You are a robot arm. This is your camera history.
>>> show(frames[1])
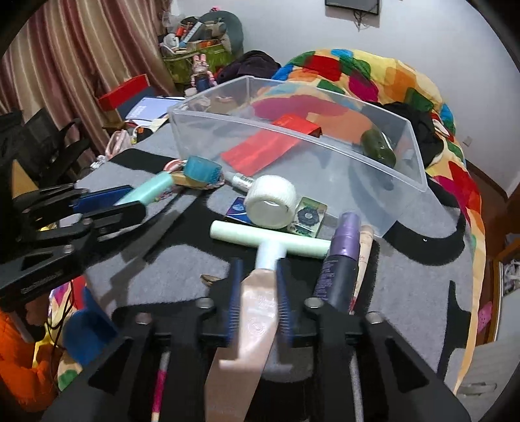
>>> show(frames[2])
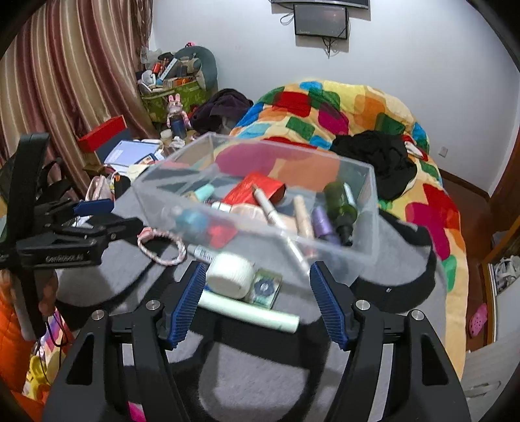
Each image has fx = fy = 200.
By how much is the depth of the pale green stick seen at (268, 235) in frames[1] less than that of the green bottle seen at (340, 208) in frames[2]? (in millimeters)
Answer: 68 millimetres
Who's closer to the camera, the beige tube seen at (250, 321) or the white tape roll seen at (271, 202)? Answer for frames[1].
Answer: The beige tube
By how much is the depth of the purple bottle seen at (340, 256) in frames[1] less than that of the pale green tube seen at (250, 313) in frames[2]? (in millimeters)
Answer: 38 millimetres
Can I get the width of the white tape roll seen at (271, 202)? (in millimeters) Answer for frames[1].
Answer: 38 millimetres
